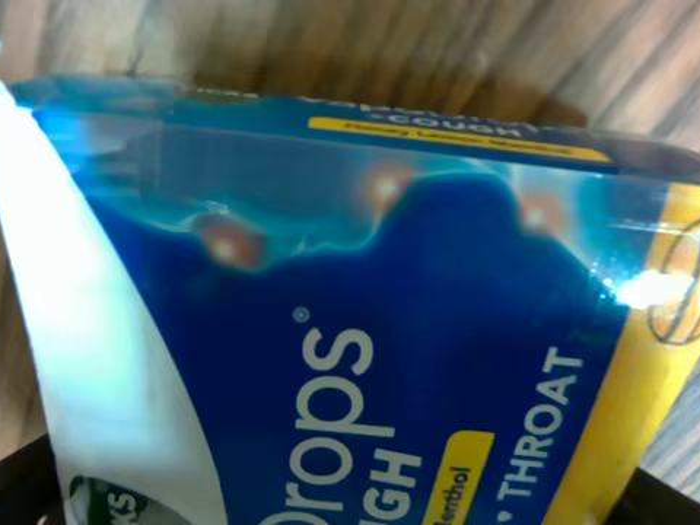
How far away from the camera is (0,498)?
0.057 m

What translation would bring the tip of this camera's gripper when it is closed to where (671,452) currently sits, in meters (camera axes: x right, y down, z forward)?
(0.079, 0.007, 0.015)

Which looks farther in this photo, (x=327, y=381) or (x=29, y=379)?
(x=29, y=379)

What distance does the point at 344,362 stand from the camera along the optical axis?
0.054m

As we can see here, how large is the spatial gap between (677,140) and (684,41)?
0.59 inches

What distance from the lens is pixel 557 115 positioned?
0.252ft

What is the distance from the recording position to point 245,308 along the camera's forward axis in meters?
0.052

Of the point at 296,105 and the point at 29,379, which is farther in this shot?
the point at 29,379

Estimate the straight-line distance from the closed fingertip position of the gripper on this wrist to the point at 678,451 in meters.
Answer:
0.082

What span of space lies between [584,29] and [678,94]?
0.019 meters

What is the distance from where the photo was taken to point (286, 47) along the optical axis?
0.226 ft

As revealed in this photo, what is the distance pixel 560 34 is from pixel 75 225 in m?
0.072

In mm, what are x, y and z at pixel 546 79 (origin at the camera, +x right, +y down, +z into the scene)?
(30, -28, 75)

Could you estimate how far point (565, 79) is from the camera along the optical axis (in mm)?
75

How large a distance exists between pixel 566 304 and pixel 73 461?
64 millimetres

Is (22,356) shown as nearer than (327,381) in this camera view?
No

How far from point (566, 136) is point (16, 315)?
97 mm

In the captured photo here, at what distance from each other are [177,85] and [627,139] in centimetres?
6.7

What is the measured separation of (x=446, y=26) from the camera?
7.0 centimetres

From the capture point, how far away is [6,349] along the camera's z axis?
8.6cm

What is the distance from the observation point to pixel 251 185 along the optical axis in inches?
1.86

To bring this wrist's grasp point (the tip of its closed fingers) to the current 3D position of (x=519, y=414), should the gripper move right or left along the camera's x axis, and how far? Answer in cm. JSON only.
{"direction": "right", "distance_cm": 2.8}

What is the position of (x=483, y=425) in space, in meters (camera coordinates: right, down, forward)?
(0.016, 0.019, 0.058)

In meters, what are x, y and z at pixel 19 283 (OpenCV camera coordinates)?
(-0.039, 0.002, 0.052)
